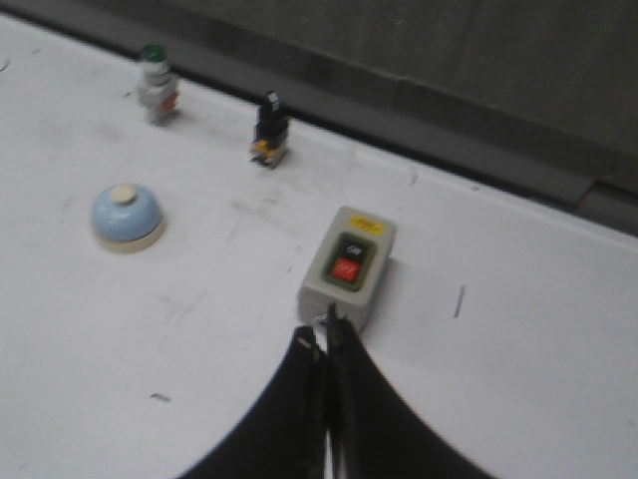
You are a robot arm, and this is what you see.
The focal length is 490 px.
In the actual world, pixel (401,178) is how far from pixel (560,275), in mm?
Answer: Roughly 187mm in a straight line.
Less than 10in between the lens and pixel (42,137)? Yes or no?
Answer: No.
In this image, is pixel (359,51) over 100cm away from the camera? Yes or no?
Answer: No.
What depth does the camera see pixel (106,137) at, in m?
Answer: Depth: 0.530m.
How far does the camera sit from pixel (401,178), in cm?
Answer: I'd estimate 54.5cm.
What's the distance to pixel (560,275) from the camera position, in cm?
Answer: I'd say 48.1cm.
